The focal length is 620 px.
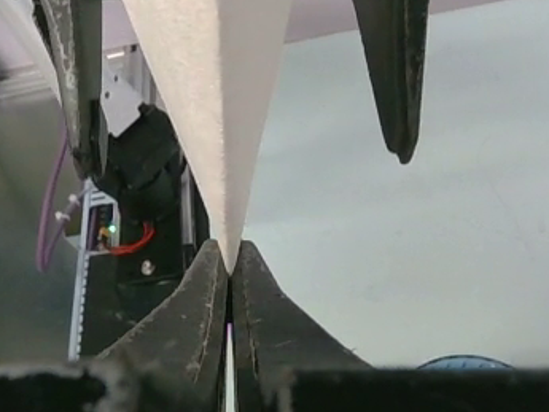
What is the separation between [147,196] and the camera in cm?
65.8

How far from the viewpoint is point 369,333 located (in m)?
0.589

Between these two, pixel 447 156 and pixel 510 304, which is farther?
pixel 447 156

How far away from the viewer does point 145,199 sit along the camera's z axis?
660 mm

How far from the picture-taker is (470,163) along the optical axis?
0.693 metres

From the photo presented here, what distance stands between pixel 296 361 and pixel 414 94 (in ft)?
0.356

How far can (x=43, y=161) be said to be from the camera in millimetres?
787

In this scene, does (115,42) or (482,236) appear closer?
(482,236)

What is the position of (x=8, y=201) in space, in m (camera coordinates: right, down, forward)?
(-0.329, -0.006, 0.751)

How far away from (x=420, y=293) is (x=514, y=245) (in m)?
0.107

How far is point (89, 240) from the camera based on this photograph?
0.696 meters

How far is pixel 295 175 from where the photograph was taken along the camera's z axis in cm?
71.5

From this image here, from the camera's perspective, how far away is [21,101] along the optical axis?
2.846ft

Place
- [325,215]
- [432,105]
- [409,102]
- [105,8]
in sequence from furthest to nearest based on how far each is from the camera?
[105,8], [432,105], [325,215], [409,102]

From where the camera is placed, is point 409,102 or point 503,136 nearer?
point 409,102

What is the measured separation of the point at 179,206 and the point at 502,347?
0.357 metres

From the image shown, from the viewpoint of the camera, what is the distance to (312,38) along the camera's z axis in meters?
0.858

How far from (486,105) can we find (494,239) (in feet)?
0.618

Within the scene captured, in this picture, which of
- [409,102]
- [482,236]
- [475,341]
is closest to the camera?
[409,102]

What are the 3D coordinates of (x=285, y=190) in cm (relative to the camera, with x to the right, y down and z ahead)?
(1.2, -1.8, 70.4)

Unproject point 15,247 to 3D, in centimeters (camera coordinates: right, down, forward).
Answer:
(-30.1, 4.8, 70.5)

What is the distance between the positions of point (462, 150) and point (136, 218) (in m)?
0.370

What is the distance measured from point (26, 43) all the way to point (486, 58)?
1.811ft
